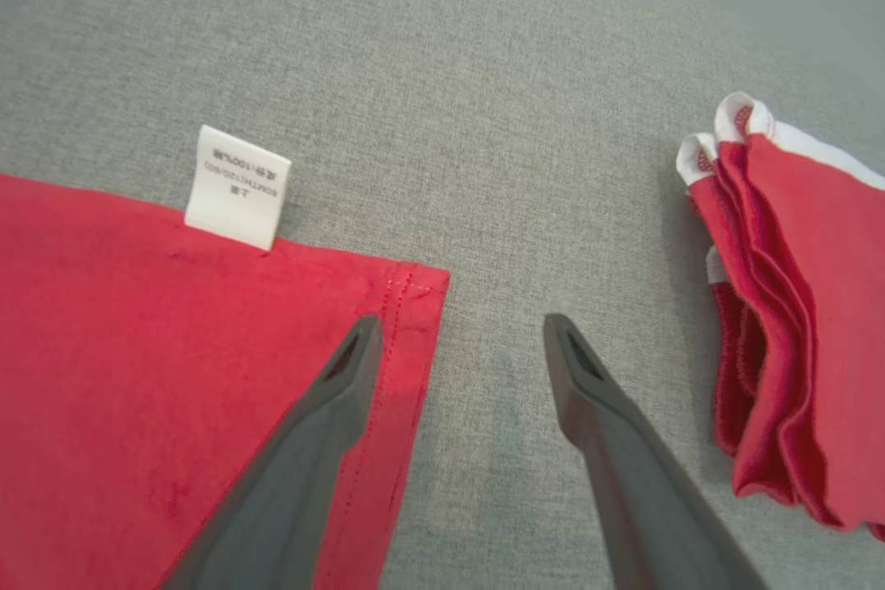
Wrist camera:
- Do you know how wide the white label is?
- Maybe 2.7 centimetres.
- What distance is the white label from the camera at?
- 12.1 centimetres.
